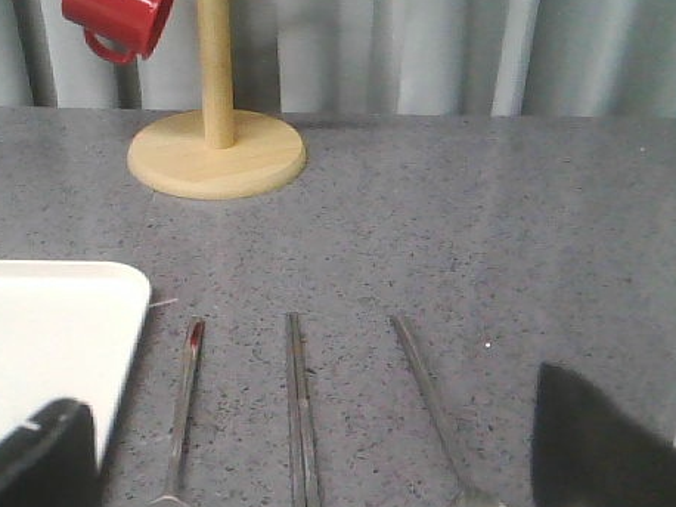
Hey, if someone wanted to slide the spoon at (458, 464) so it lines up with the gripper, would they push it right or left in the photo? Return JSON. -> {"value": "left"}
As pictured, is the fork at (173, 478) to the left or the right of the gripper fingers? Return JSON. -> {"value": "left"}
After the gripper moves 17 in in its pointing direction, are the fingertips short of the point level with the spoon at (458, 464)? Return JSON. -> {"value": false}
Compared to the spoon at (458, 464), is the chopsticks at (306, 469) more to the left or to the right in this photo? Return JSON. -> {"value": "left"}
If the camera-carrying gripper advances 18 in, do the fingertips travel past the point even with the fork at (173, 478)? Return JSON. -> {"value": true}
